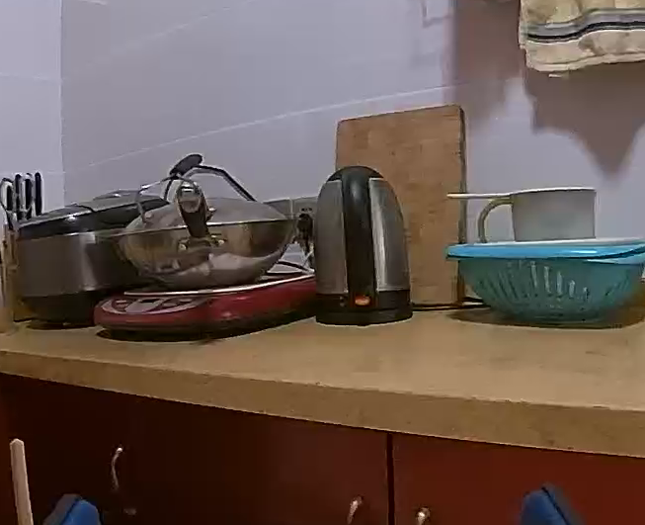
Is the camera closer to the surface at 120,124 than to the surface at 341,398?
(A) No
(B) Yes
A

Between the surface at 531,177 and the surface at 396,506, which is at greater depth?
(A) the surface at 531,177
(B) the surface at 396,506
A

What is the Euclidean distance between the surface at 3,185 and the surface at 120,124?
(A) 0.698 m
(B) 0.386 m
B

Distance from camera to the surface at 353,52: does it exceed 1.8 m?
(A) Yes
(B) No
B

